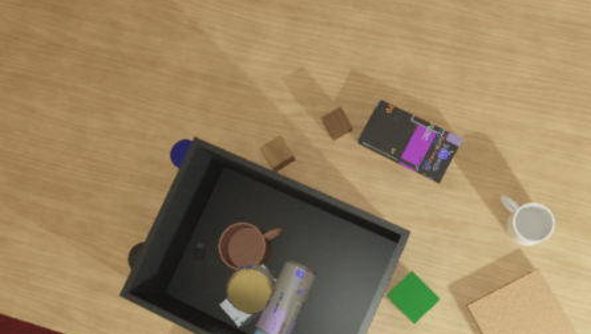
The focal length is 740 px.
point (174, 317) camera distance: 1.22m.
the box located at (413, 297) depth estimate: 1.32m.
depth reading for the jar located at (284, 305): 1.24m.
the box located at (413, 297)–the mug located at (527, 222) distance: 0.27m.
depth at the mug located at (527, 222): 1.39m.
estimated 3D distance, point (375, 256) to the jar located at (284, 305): 0.25m.
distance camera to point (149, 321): 1.44m.
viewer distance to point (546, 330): 1.33m.
